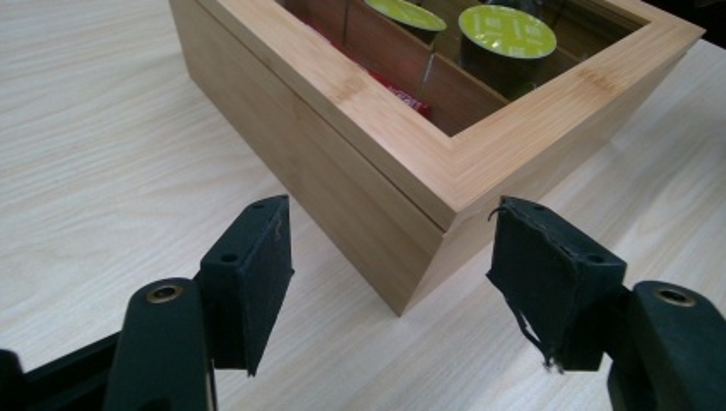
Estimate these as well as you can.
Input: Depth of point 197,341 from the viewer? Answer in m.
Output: approx. 0.056 m
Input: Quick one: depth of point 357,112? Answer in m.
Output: approx. 0.137 m
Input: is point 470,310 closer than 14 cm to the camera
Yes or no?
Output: no
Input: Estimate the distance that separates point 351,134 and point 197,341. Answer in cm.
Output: approx. 9.7 cm
